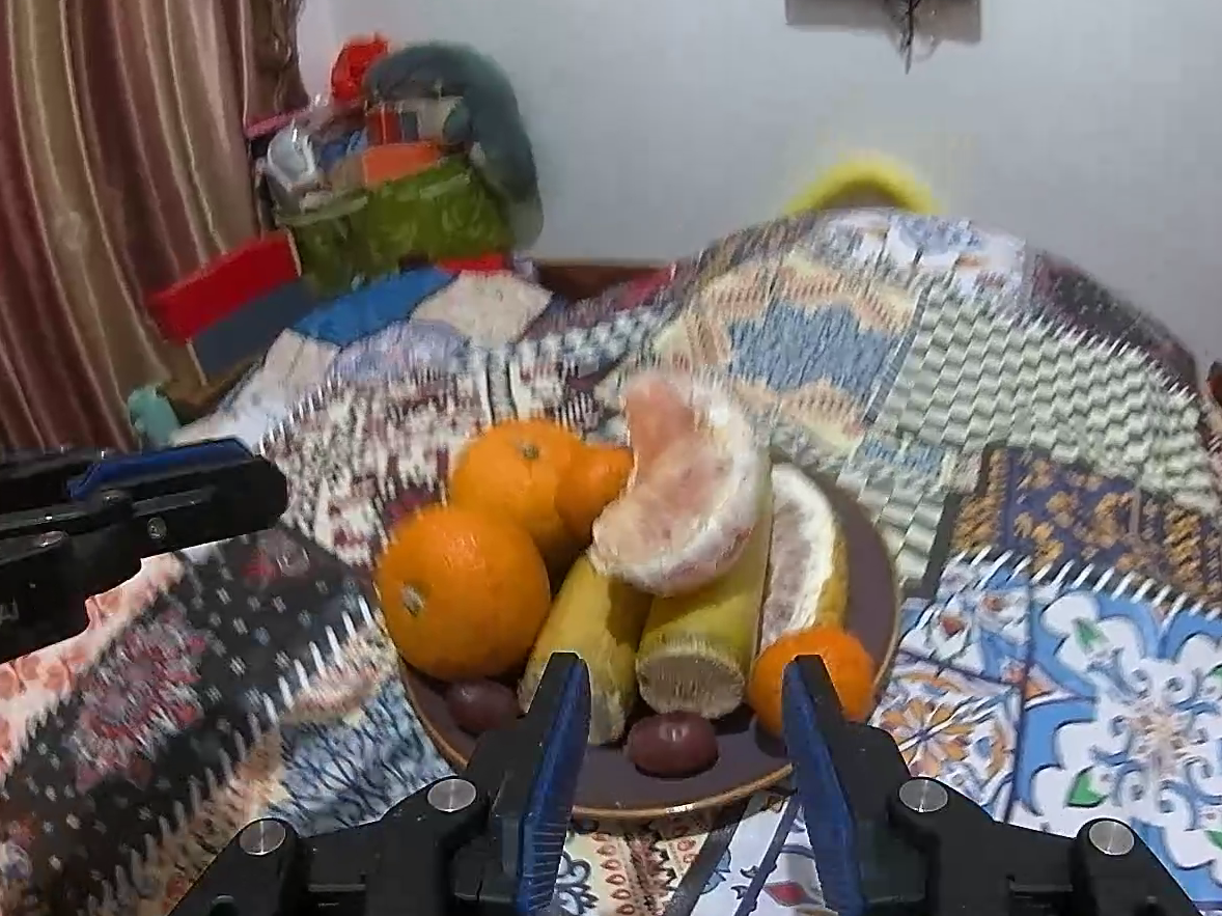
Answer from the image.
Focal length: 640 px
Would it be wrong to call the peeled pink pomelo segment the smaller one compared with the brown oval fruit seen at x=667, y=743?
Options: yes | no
yes

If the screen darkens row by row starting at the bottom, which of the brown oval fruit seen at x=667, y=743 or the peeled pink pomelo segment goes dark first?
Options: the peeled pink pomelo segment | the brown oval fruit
the brown oval fruit

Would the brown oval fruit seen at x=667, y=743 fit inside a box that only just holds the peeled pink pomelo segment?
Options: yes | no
yes

